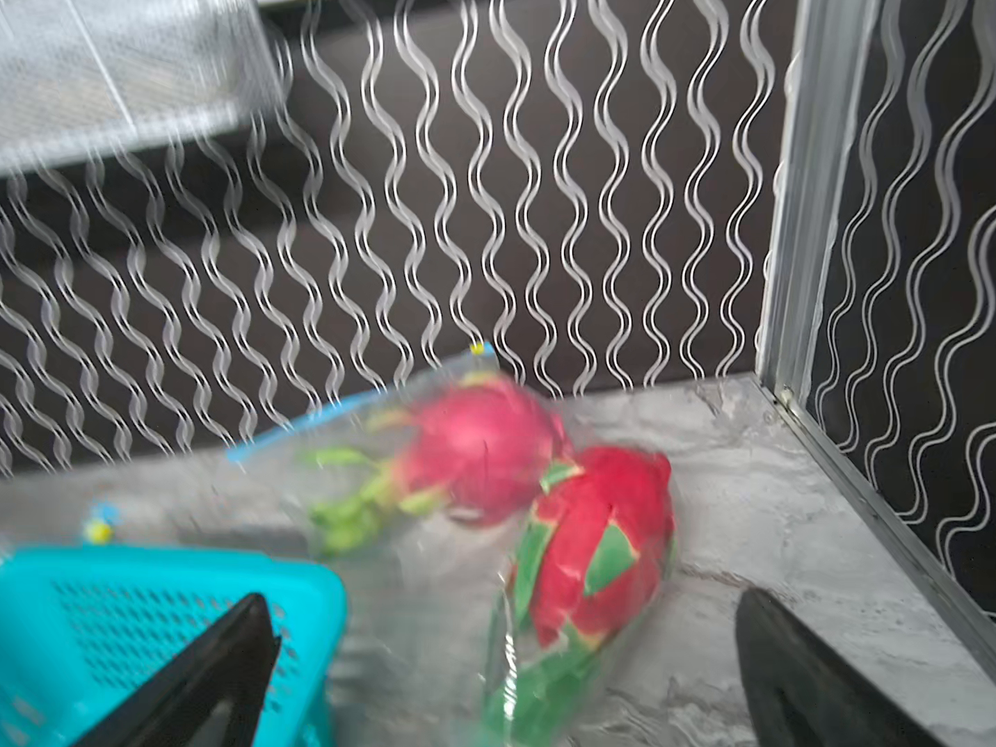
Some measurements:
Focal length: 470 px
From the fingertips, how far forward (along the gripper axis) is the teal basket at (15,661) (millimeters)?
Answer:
About 121 mm, forward only.
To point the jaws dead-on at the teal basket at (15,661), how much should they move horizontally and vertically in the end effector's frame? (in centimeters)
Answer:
Move the gripper 31.9 cm to the left and 21.0 cm down.
